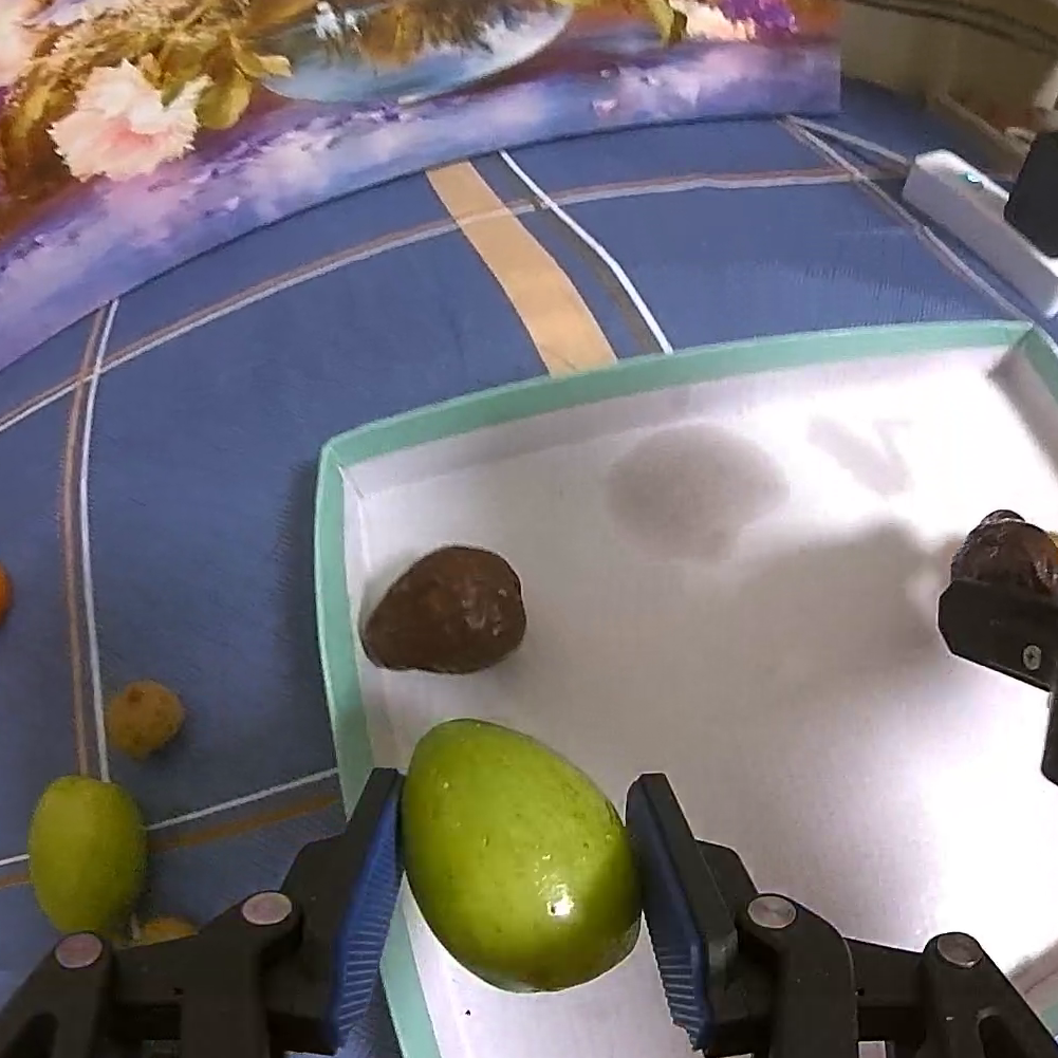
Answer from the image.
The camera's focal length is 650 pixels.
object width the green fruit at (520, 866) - 3.5 cm
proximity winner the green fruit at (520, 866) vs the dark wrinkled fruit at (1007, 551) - the green fruit
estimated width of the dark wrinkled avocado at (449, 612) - 4.1 cm
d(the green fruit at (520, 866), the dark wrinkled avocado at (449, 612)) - 8.5 cm
